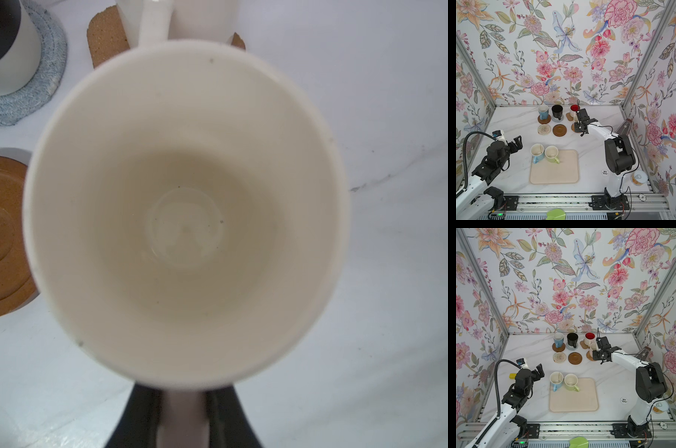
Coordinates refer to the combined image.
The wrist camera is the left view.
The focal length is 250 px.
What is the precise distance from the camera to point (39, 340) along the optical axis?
0.160 meters

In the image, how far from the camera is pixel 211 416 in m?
0.064

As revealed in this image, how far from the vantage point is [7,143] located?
0.168 m

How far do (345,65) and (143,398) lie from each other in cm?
24.7

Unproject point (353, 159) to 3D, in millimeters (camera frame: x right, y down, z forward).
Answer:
(94, -46, 207)

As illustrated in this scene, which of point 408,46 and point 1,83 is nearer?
point 1,83

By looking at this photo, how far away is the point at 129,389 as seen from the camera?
167 millimetres

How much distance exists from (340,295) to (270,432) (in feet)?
0.319

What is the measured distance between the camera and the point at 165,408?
6.6 cm

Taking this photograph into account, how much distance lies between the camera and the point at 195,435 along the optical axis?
0.064 m

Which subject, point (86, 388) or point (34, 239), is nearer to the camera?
point (34, 239)

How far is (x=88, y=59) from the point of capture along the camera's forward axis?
0.605 ft

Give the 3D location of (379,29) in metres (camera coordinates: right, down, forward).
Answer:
(0.123, -0.147, 0.221)

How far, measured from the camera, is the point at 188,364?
0.210 ft

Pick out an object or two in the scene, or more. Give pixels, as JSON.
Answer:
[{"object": "pale pink cup", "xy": [184, 217]}]

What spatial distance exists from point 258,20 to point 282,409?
0.892ft

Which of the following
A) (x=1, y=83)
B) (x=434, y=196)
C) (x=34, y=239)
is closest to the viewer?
(x=34, y=239)

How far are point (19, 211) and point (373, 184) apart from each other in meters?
0.259
